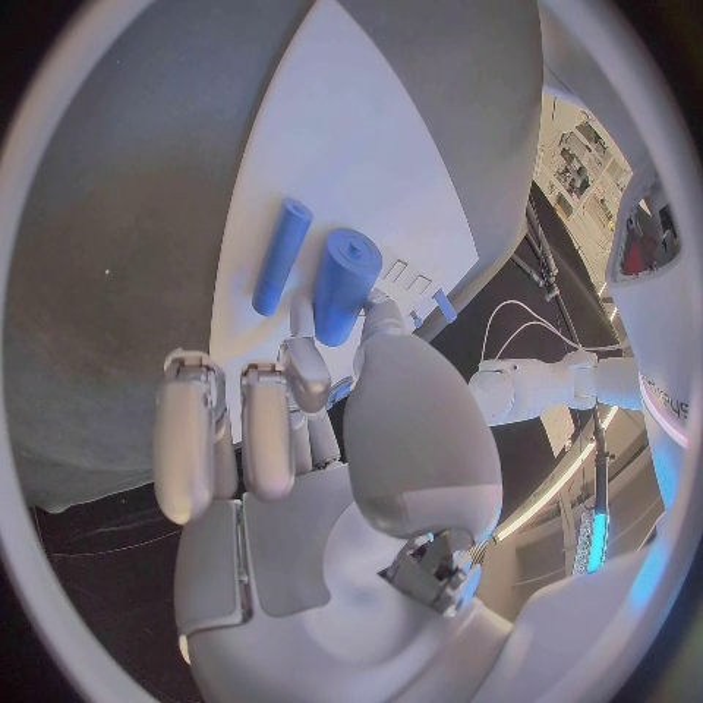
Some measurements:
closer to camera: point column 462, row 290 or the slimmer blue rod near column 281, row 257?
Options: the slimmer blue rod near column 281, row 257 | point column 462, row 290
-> the slimmer blue rod near column 281, row 257
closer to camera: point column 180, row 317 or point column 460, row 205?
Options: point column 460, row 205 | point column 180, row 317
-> point column 180, row 317
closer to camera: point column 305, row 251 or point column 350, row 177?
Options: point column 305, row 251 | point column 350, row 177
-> point column 350, row 177
